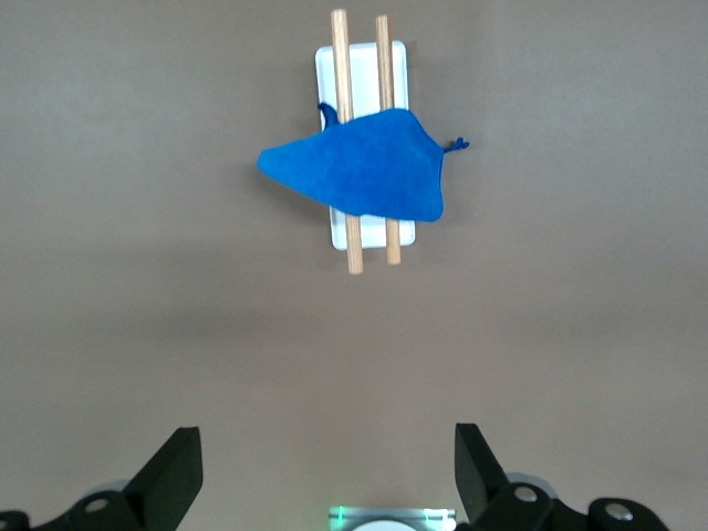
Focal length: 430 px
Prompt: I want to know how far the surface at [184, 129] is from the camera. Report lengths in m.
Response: 0.526 m

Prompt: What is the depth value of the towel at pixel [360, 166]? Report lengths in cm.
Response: 38.9 cm

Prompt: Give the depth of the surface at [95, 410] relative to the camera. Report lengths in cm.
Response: 61.8 cm

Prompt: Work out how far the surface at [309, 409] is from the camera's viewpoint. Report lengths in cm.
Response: 61.2 cm

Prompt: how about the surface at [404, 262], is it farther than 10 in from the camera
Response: yep

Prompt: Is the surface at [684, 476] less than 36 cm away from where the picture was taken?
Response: nope

